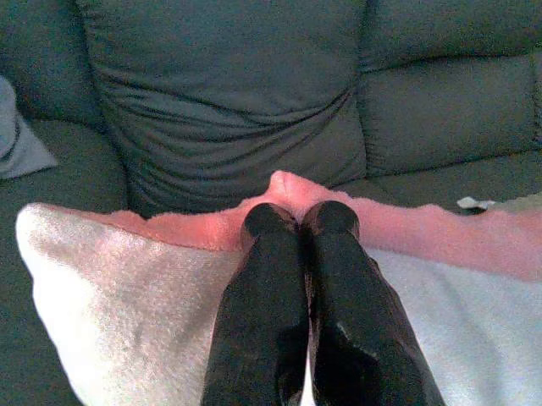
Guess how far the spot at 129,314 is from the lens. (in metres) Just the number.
0.095
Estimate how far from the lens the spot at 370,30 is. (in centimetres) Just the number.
69.7
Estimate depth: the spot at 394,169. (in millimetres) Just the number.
794
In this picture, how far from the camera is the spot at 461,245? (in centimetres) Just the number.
12.1
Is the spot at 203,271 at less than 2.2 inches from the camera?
no
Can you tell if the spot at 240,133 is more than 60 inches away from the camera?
no
